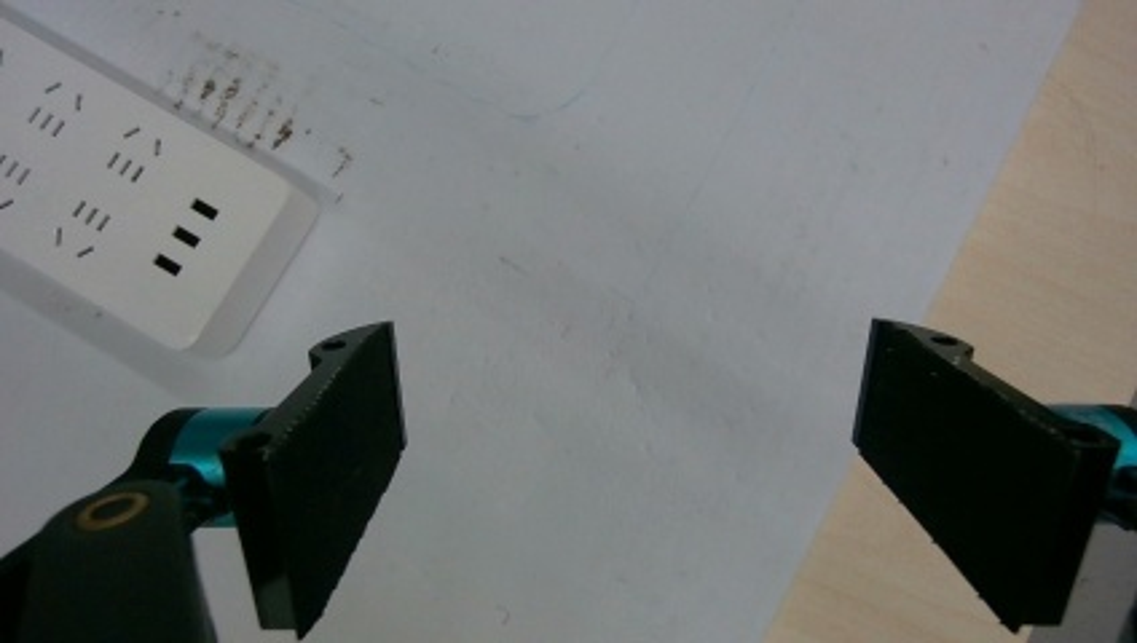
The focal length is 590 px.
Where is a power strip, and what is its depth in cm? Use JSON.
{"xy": [156, 221], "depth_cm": 24.4}
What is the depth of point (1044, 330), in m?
0.276
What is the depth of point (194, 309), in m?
0.239
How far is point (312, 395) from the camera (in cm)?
7.6
